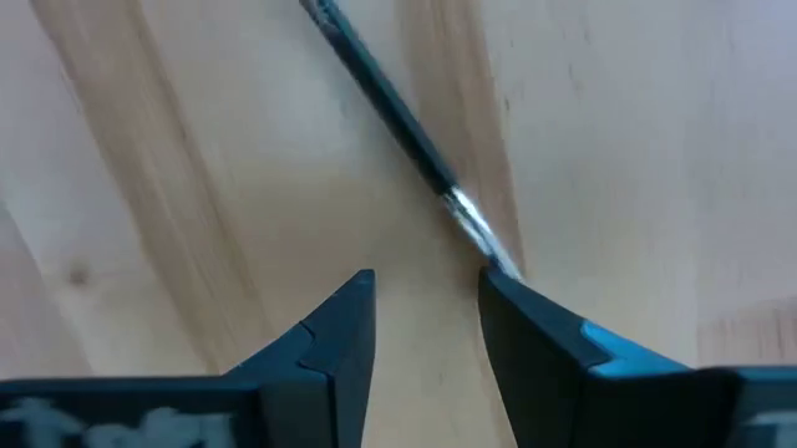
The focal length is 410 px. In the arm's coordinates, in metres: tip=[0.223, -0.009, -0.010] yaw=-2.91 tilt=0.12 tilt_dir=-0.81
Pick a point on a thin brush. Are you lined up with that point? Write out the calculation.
Thin brush: pixel (396, 105)
Going straight down, the gripper lands at: (434, 279)
Offset right in the picture ≈ -0.010 m
Offset up in the picture ≈ 0.048 m
Picture right, in the arm's axes = (cos(yaw), sin(yaw)) = (cos(-2.91), sin(-2.91)) = (-0.973, -0.230)
Picture up, in the arm's axes = (-sin(yaw), cos(yaw)) = (0.230, -0.973)
Move = offset right × picture right + offset up × picture up = -0.010 × (-0.973, -0.230) + 0.048 × (0.230, -0.973) = (0.021, -0.044) m
New position = tip + move = (0.223, -0.009) + (0.021, -0.044) = (0.244, -0.053) m
Length of the move = √(0.021² + (-0.044)²) = 0.049 m
Lined up (within 0.02 m)? 0.049 ≥ 0.02, so no
